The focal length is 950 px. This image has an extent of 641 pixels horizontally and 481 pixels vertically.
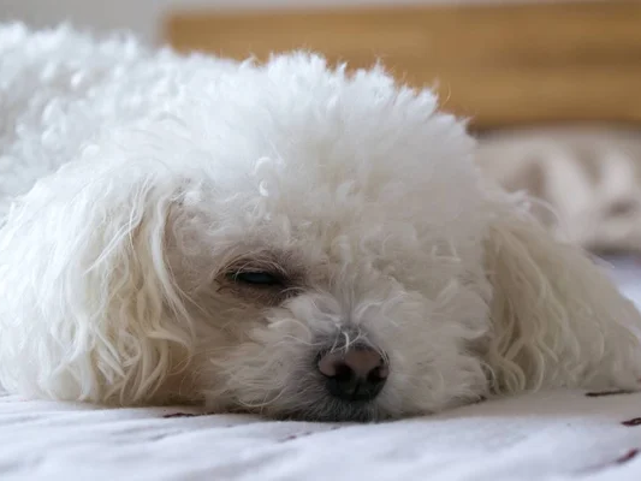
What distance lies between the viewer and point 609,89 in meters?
3.46

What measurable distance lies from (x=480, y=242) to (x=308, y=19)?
8.52ft

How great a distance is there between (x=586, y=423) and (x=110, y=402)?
1.73ft

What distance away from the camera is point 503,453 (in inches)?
33.0

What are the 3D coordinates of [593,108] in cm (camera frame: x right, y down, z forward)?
(99, -48, 348)

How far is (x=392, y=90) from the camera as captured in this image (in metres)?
1.29

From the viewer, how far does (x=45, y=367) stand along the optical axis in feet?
3.47

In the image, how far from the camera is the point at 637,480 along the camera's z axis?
77cm

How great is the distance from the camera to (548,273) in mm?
1364

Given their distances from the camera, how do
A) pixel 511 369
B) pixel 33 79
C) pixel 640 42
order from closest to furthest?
1. pixel 511 369
2. pixel 33 79
3. pixel 640 42

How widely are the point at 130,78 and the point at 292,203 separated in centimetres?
55

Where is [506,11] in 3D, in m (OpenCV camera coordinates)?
(0.69, -0.85, 3.53)

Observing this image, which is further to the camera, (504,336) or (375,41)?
(375,41)

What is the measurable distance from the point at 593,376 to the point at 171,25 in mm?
2957

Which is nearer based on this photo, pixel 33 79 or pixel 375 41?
pixel 33 79

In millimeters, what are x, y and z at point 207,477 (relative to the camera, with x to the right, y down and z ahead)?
(-90, 189, 758)

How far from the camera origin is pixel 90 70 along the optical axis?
62.1 inches

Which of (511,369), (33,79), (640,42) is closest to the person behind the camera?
(511,369)

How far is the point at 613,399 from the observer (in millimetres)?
1172

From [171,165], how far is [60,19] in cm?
299

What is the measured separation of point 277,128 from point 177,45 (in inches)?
112

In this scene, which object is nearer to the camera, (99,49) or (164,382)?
(164,382)

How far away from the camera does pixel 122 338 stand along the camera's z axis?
1084 mm
